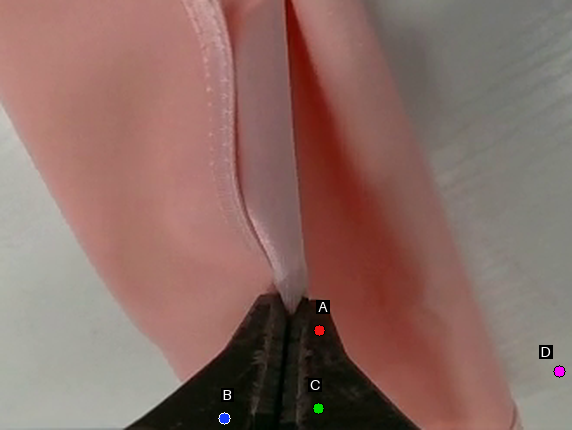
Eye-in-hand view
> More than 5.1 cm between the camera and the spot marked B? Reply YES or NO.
YES
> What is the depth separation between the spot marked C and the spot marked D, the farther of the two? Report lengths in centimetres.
11.0
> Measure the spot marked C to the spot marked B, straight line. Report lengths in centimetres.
1.2
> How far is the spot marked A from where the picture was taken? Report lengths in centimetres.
11.7
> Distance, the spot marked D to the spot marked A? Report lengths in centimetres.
11.0
